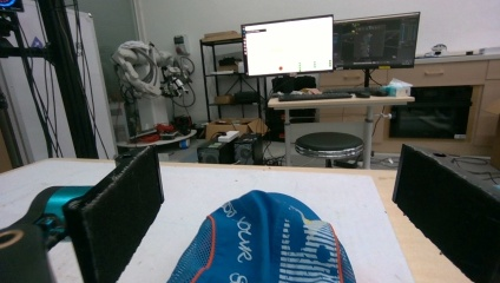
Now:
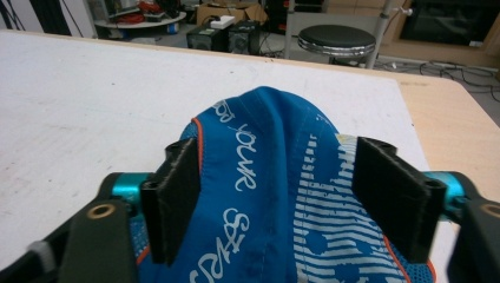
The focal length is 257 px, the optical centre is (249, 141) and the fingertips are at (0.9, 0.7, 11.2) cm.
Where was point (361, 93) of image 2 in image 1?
[342, 190]
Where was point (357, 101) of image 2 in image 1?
[340, 197]
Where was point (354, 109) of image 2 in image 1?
[336, 203]
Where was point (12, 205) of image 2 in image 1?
out of view
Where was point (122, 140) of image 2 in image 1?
[149, 241]
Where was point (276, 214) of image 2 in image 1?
[262, 273]
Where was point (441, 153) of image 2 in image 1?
[410, 234]
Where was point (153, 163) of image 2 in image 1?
[175, 257]
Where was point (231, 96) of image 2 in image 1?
[234, 198]
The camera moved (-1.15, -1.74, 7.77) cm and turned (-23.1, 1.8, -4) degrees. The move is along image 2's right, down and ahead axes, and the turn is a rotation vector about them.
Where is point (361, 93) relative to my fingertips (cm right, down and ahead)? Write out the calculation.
Same point in image 1: (342, 190)
Lens distortion: small
Without the rotation = (342, 190) rotated by (23.1, -1.8, 4) degrees = (333, 91)
Disparity in x = 333 - 361 = -28 px
Pixels from centre = 333 - 249 = 84 px
Depth = (focal length * move right - pixels from centre * move ahead) / disparity = (257 * (-1.15) - 84 * 7.77) / (-28) = (-295.55 - 652.68) / (-28) = -948.23 / (-28) = 33.9 cm
Right of the camera = (x - centre x) * depth / focal length = (361 - 249) * 33.9 / 257 = 14.8 cm
Down from the camera = (y - centre y) * depth / focal length = (93 - 141) * 33.9 / 257 = -6.3 cm
Offset = (right, down, depth) - fingertips = (14.8, -6.3, 33.9) - (0.9, 0.7, 11.2) = (13.9, -7.0, 22.7) cm
Would closing now pinch that exact spot? no
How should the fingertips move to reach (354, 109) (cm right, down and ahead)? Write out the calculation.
Same point in image 1: (336, 203)
Lens distortion: small
Without the rotation = (336, 203) rotated by (23.1, -1.8, 4) degrees = (325, 103)
Disparity in x = 325 - 354 = -29 px
Pixels from centre = 325 - 249 = 76 px
Depth = (focal length * move right - pixels from centre * move ahead) / disparity = (257 * (-1.15) - 76 * 7.77) / (-29) = (-295.55 - 590.52) / (-29) = -886.07 / (-29) = 30.6 cm
Right of the camera = (x - centre x) * depth / focal length = (354 - 249) * 30.6 / 257 = 12.5 cm
Down from the camera = (y - centre y) * depth / focal length = (109 - 141) * 30.6 / 257 = -3.8 cm
Offset = (right, down, depth) - fingertips = (12.5, -3.8, 30.6) - (0.9, 0.7, 11.2) = (11.6, -4.5, 19.4) cm
Would closing now pinch that exact spot? no
